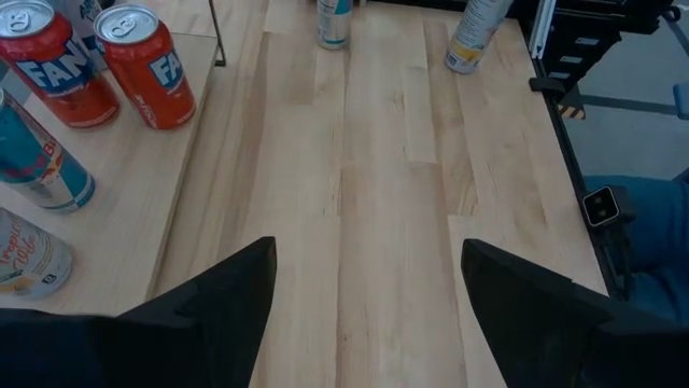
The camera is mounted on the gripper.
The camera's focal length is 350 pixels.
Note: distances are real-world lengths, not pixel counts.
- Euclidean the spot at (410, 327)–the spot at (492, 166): 26.2 cm
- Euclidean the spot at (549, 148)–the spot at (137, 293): 57.3 cm
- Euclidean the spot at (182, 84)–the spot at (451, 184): 35.7 cm
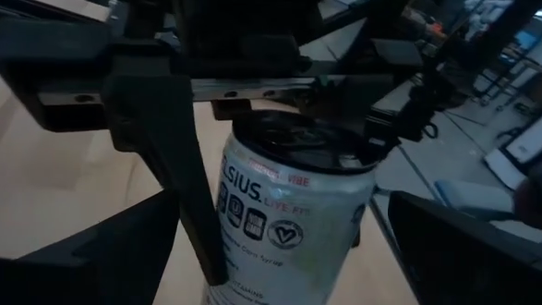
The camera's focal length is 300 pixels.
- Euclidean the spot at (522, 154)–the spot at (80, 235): 357.6 cm
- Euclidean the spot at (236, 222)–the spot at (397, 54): 11.8 cm
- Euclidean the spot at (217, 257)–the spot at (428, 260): 7.0 cm
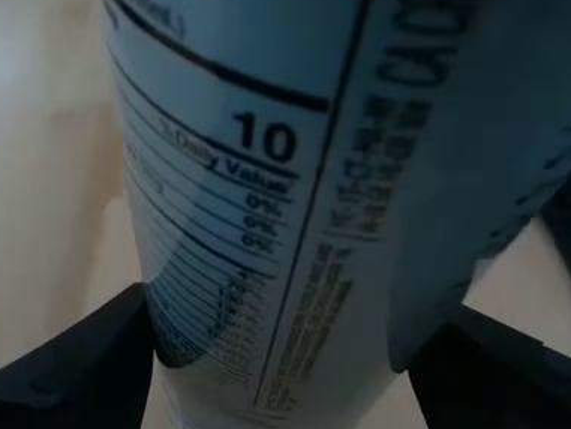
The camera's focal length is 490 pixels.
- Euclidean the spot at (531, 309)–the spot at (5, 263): 22.8 cm
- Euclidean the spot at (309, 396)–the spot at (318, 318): 2.3 cm
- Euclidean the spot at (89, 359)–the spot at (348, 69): 5.2 cm
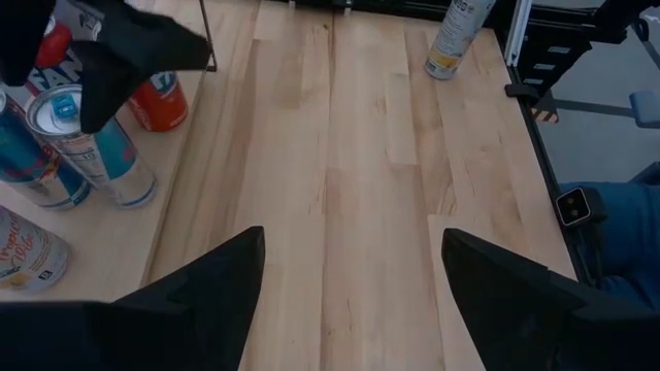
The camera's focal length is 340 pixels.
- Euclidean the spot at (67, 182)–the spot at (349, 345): 33.5 cm
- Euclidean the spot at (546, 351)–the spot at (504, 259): 2.2 cm
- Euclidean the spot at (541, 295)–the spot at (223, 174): 42.7 cm
